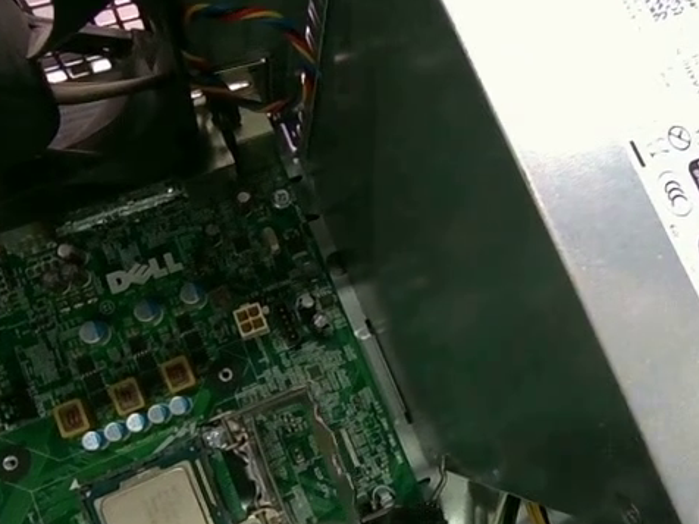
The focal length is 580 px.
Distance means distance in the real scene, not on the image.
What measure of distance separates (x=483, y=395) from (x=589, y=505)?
39mm

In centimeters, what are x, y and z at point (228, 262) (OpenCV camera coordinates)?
(-4.6, 0.0, 22.3)

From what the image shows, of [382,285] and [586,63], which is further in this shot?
[382,285]

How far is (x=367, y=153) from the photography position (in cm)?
15.8

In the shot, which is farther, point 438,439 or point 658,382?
point 438,439

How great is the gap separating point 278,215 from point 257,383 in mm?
66

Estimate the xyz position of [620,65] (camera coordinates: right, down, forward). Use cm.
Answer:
(4.5, -3.3, 9.6)

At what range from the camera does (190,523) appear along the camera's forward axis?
0.633 ft

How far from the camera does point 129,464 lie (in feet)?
0.657

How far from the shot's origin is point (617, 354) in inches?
3.30

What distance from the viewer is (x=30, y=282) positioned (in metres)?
0.213

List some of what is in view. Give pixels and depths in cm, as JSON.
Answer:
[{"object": "fan", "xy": [3, 71], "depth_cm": 11.7}, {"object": "large grey power supply", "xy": [620, 232], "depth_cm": 8.9}]

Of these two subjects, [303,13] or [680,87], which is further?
[303,13]

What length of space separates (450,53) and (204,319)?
149 mm

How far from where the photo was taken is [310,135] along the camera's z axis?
209 millimetres

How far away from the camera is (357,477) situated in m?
0.209

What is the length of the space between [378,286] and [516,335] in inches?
3.61

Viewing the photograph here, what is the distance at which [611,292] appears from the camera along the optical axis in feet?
0.282
